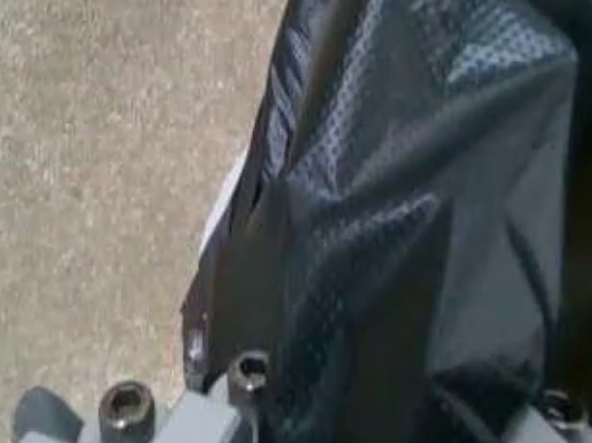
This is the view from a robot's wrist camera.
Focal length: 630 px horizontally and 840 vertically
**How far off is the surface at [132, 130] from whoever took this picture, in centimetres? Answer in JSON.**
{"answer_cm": 46.2}

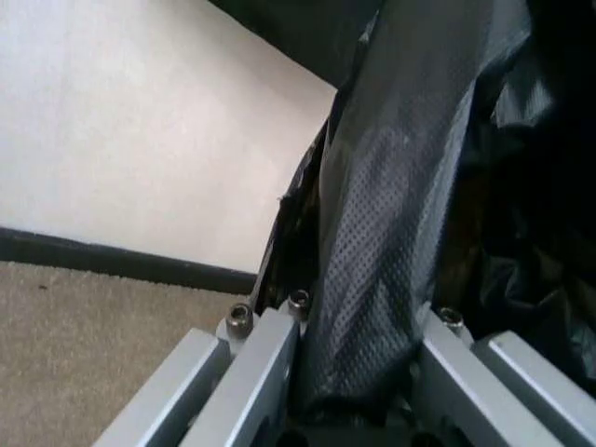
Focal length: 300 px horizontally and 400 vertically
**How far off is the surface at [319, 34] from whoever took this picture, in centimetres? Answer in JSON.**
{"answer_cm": 33.2}

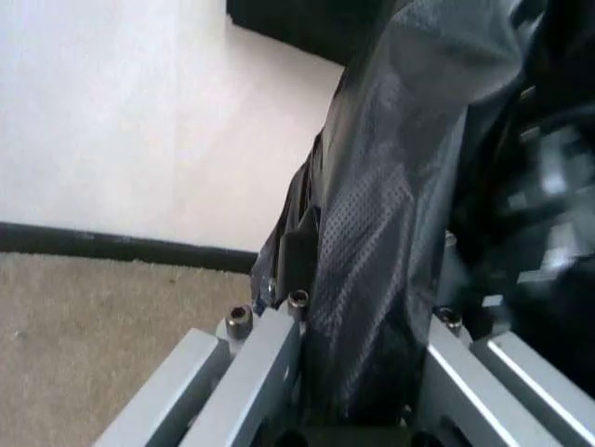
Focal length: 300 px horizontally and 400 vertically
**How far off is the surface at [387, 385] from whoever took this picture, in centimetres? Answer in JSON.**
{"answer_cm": 7.7}

